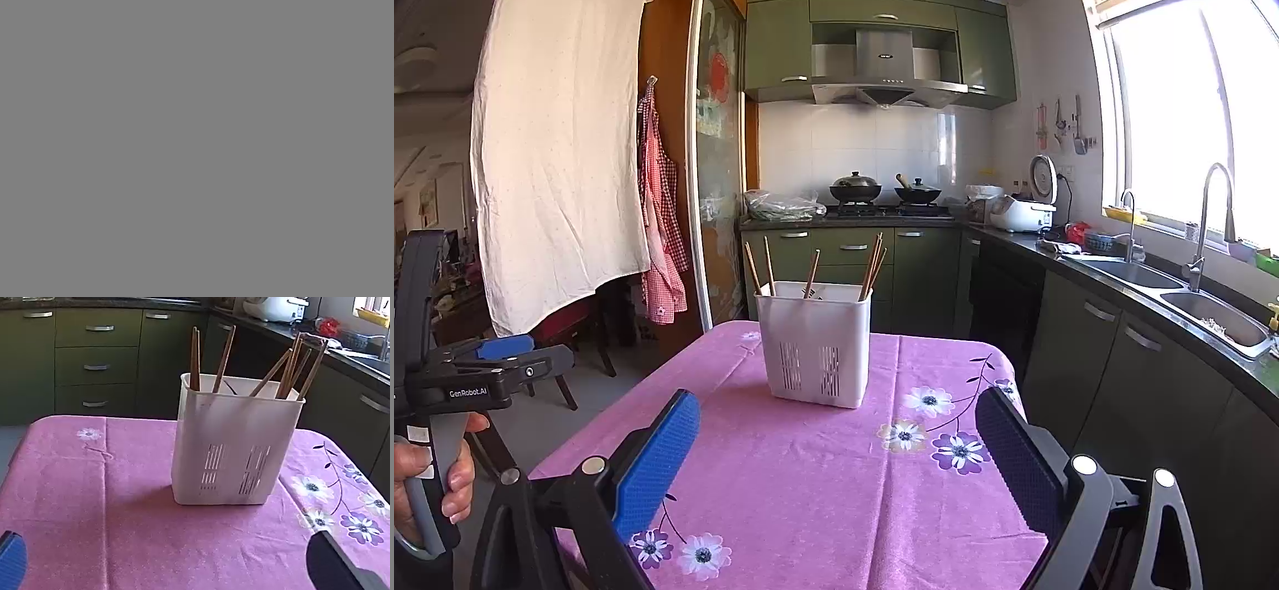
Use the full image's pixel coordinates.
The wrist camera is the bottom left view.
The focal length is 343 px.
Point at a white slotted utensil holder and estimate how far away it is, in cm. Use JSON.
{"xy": [233, 446], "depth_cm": 39.9}
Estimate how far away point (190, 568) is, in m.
0.348
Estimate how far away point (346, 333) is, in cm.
135.9
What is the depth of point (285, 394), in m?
0.419
